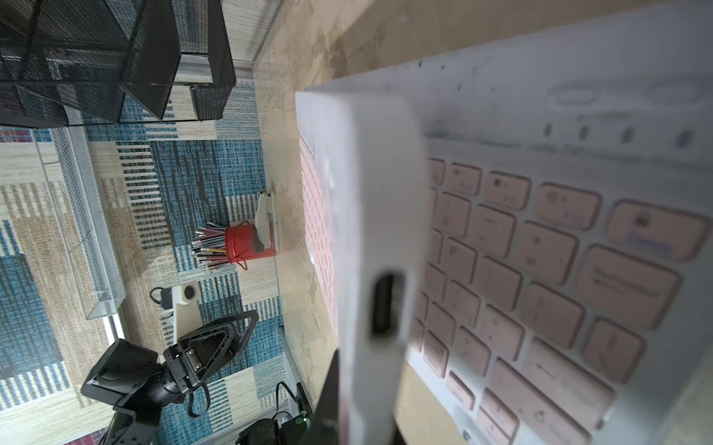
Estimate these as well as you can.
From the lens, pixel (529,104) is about 0.071 meters away.
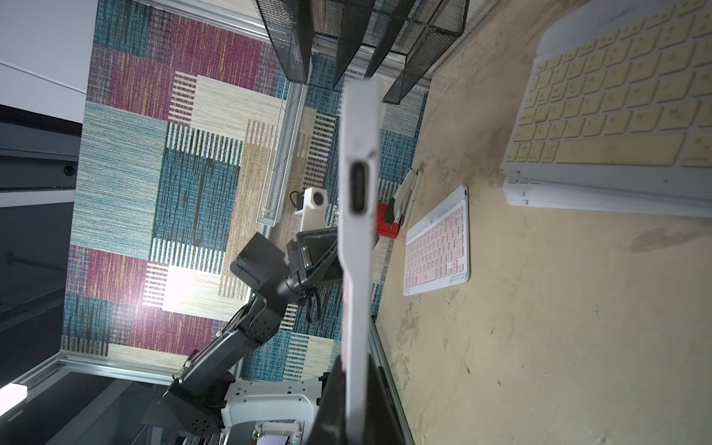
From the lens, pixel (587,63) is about 0.216 meters away.
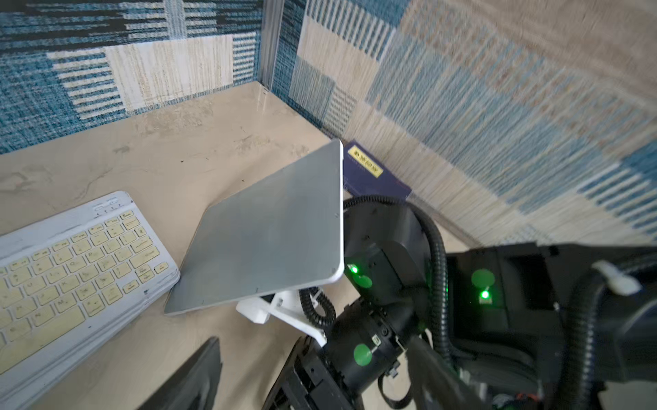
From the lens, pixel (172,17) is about 0.409 meters away.
